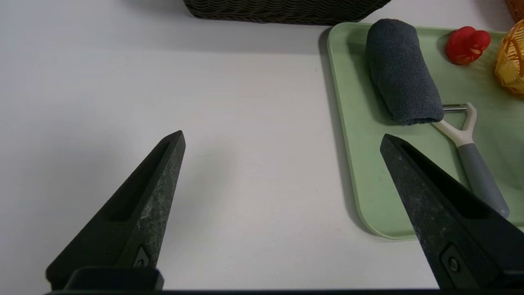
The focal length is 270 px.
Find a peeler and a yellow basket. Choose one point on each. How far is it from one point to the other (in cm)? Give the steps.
Peeler: at (484, 189), depth ≈ 27.6 cm
Yellow basket: at (510, 60), depth ≈ 32.1 cm
Offset across the image ≈ 16.5 cm
Depth offset = 32.1 − 27.6 = 4.5 cm
Total distance = √(offset across the image² + depth offset²) = √(16.5² + 4.5²) = 17.1 cm
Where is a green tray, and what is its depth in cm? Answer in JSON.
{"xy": [466, 83], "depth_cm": 35.1}
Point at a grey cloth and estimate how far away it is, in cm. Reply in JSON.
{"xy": [401, 77], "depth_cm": 28.5}
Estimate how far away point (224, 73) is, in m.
0.306
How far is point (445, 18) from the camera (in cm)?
39.1
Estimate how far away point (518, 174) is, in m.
0.311
